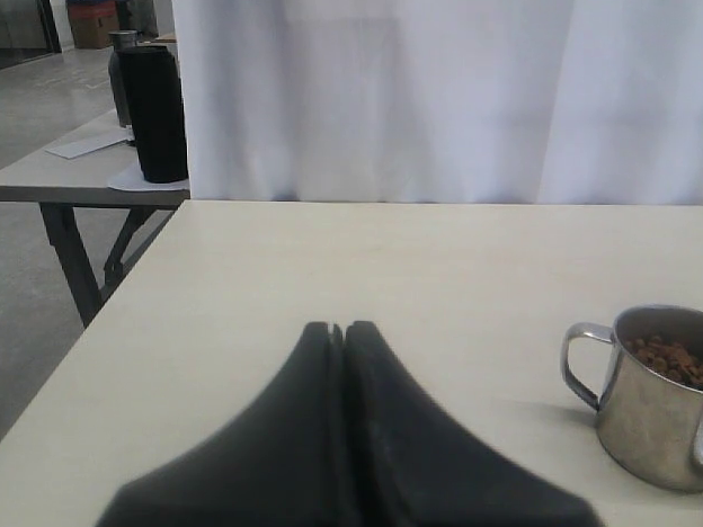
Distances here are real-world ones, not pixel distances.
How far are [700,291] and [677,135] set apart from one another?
211 millimetres

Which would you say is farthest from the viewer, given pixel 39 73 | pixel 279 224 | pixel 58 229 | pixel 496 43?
pixel 39 73

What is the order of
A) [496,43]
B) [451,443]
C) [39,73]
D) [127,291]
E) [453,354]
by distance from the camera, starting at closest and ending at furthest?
[451,443] < [453,354] < [127,291] < [496,43] < [39,73]

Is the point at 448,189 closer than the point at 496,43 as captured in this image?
No

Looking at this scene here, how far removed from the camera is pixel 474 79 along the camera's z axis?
59.3 cm

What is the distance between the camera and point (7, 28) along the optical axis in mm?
3494

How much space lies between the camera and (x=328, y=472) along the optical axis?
0.205ft

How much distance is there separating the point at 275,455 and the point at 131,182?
0.713 m

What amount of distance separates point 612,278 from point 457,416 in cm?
24.4

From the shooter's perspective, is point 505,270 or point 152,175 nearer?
point 505,270

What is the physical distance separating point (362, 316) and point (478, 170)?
0.270m

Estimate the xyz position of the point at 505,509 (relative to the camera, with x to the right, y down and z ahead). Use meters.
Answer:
(0.015, 0.023, 0.055)

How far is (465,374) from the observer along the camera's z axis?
0.418m

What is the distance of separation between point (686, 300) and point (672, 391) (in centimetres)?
23.3

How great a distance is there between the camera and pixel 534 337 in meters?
0.455

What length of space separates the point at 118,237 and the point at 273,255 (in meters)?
0.432

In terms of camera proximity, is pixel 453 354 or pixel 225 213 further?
pixel 225 213

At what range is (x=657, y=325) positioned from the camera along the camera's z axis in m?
0.369

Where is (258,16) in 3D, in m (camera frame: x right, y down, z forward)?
(-0.095, -0.253, 0.560)

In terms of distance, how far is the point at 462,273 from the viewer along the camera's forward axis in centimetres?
54.0

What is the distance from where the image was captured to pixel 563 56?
58.0cm

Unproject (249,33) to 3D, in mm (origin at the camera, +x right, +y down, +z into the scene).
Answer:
(-106, -240, 569)

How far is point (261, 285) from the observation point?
1.716ft
